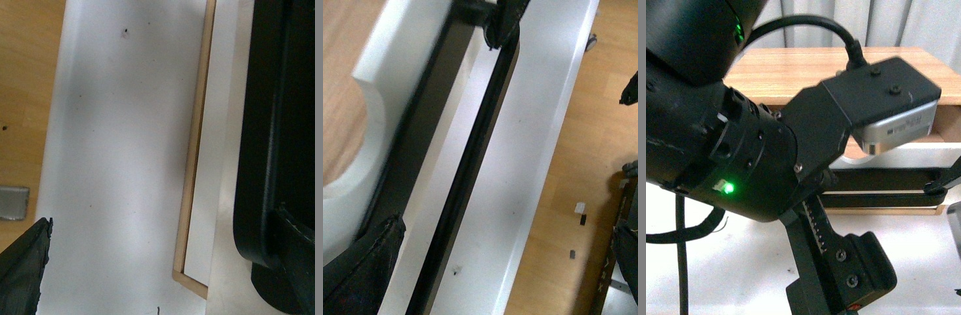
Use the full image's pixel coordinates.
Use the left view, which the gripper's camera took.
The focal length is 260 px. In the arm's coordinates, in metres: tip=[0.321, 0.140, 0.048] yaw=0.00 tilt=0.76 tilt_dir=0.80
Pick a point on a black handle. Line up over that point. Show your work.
Black handle: pixel (270, 131)
Spot straight below the gripper: (37, 184)
Gap right in the picture ≈ 0.033 m
Gap up in the picture ≈ 0.034 m
Picture right, in the arm's axes = (cos(yaw), sin(yaw)) = (cos(0.00), sin(0.00)) = (1.000, 0.000)
Picture up, in the arm's axes = (-sin(yaw), cos(yaw)) = (0.000, 1.000)
Move = gap right · picture right + gap up · picture up = 0.033 · (1.000, 0.000) + 0.034 · (0.000, 1.000) = (0.033, 0.034) m
Target = tip + move = (0.321, 0.140) + (0.033, 0.034) = (0.354, 0.174) m
Distance to move = √(0.033² + 0.034²) = 0.047 m
Lined up before the move (within 0.02 m)? 0.047 ≥ 0.02, so no
